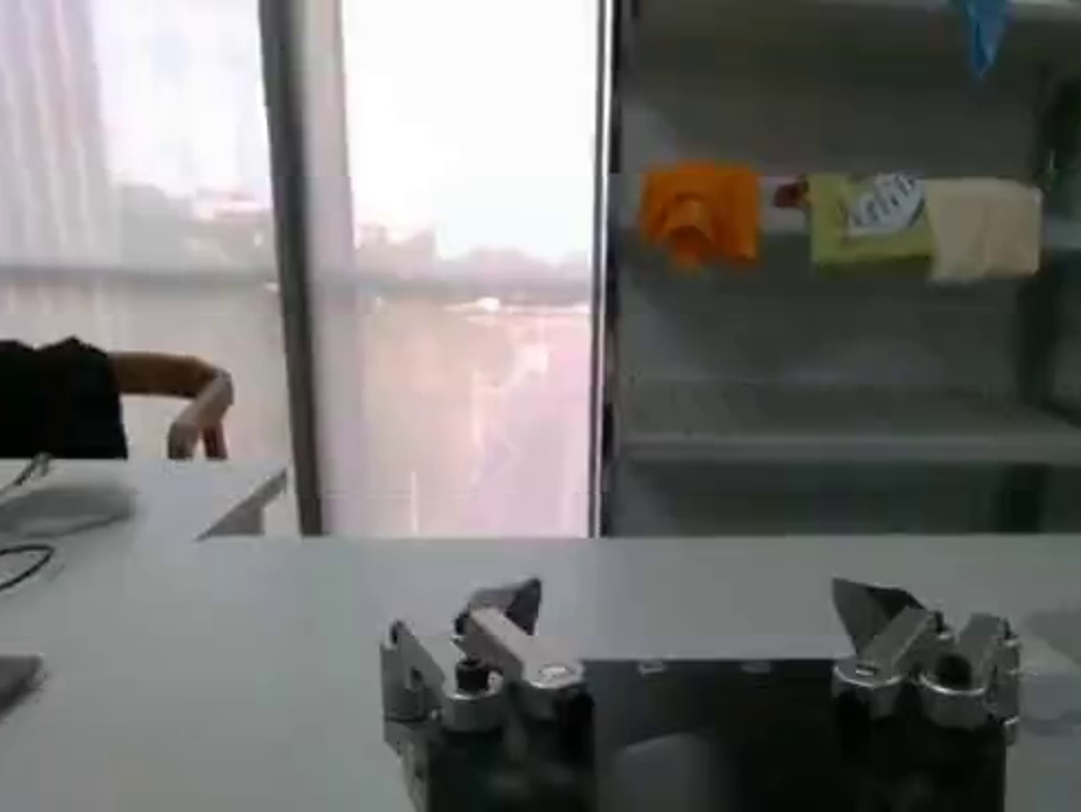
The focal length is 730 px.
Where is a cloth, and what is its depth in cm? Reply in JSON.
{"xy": [700, 206], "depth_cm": 108.2}
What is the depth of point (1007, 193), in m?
1.147
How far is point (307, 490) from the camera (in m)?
1.754
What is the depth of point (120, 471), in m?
0.747
